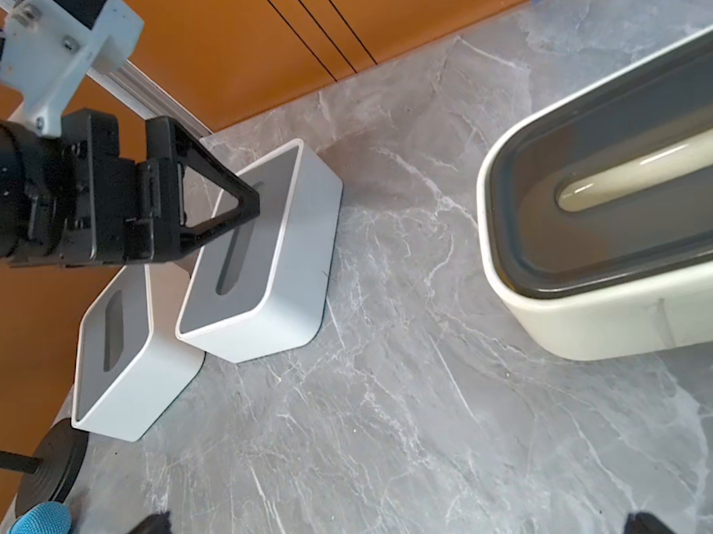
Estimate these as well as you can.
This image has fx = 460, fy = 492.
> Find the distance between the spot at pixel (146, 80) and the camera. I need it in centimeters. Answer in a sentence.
The range from the camera to the spot at pixel (146, 80) is 78.6 centimeters.
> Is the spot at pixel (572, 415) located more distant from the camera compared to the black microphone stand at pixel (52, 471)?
no
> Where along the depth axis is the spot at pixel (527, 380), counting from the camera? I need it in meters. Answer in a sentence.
The spot at pixel (527, 380) sits 0.256 meters from the camera.
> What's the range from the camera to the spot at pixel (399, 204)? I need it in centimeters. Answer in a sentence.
From the viewpoint of this photo, the spot at pixel (399, 204) is 40.6 centimeters away.
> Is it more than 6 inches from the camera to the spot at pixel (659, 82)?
yes
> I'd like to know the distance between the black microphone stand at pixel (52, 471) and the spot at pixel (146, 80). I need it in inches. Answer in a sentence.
The 3D distance between the black microphone stand at pixel (52, 471) and the spot at pixel (146, 80) comes to 21.8 inches.
